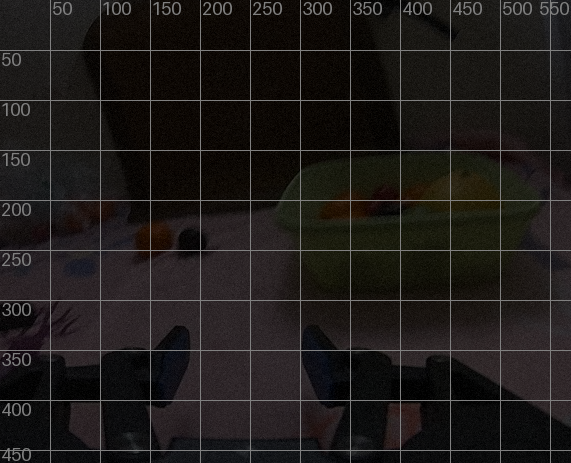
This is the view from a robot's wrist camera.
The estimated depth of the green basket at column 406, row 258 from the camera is 21 cm.
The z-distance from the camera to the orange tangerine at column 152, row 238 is 33 cm.
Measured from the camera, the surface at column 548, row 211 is 29 cm away.
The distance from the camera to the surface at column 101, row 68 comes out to 46 cm.
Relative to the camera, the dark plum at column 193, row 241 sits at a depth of 33 cm.
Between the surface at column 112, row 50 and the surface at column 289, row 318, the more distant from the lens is the surface at column 112, row 50.
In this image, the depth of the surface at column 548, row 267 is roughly 22 cm.
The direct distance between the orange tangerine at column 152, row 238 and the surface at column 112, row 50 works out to 31 cm.
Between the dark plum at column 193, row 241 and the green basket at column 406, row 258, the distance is 19 cm.
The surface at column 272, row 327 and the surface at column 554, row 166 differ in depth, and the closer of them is the surface at column 272, row 327.
